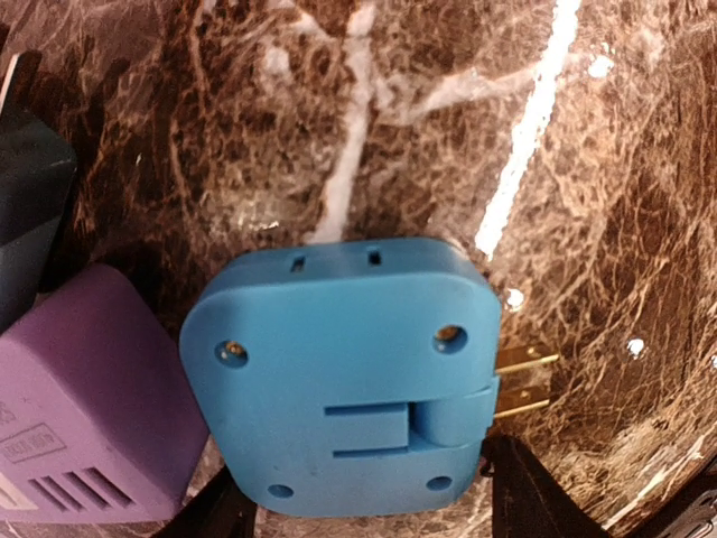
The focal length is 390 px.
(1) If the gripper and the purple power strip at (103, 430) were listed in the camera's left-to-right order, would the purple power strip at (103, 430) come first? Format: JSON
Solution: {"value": "yes"}
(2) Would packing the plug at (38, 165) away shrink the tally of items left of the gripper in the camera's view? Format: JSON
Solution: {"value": "yes"}
